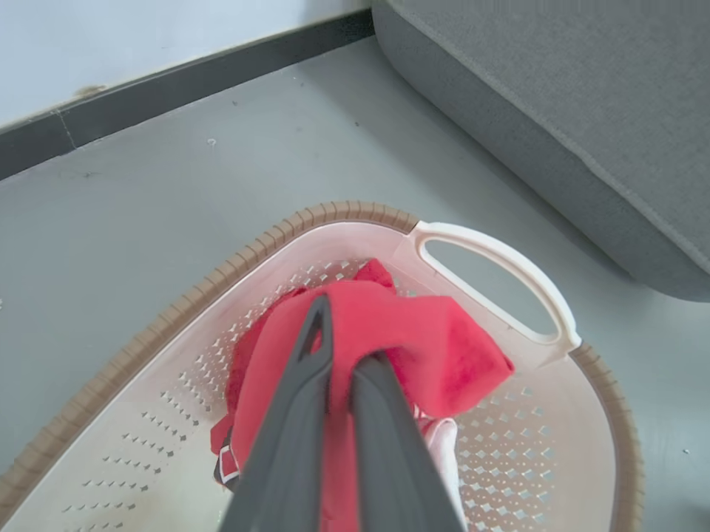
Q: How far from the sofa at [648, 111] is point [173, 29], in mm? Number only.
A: 436
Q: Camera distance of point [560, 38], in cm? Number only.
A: 30
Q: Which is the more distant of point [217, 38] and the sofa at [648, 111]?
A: point [217, 38]
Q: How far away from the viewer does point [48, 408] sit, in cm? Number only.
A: 24
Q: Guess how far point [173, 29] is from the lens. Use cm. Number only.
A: 34
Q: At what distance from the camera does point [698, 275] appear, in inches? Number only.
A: 13
